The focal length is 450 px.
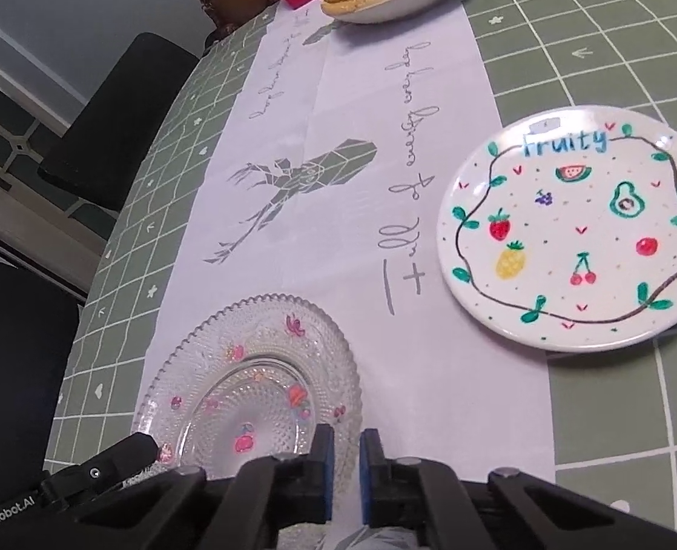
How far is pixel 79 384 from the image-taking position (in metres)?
0.399

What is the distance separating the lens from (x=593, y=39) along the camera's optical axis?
0.857 ft

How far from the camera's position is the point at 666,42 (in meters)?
0.222

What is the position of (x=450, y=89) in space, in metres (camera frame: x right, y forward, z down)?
(0.081, 0.308, -0.138)

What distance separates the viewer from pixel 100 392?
366 millimetres

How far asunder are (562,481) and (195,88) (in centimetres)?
72.9

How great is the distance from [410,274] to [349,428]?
0.109 meters

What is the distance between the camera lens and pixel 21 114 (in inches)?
47.28

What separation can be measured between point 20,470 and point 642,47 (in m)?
0.759

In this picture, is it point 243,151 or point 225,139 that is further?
point 225,139

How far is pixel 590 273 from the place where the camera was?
0.585 ft

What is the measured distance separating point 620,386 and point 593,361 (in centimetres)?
1.6

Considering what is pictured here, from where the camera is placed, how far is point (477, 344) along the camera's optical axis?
0.648 ft

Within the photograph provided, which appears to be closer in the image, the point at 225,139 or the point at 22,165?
the point at 225,139

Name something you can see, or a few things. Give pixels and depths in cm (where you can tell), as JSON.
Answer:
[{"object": "painted fruit plate", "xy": [585, 226], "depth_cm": 19.0}, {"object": "clear beaded glass plate", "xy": [258, 371]}]

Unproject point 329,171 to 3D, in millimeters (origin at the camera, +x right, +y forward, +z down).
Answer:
(-7, 332, -77)

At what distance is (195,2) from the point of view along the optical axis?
83.6cm

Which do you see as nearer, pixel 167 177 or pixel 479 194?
pixel 479 194
